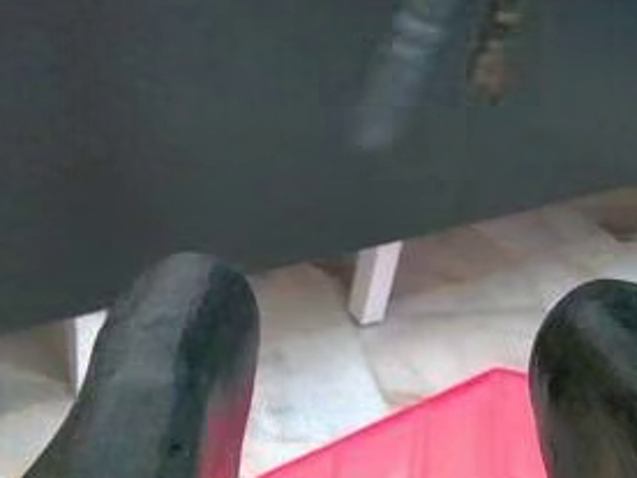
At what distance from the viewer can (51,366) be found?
3.703 ft

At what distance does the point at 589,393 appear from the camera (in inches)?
3.36

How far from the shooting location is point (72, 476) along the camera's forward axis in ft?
0.210

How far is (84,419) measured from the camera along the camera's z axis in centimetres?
7.1

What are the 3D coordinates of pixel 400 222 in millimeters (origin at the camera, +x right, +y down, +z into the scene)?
(93, -18, 1059)

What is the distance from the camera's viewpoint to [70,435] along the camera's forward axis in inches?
2.77

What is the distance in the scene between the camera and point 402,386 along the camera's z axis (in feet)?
3.917

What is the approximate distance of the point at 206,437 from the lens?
0.239ft

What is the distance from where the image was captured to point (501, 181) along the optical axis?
1.114 metres

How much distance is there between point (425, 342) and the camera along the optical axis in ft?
4.165

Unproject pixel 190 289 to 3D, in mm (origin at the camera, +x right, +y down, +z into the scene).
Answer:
(-13, 5, 94)
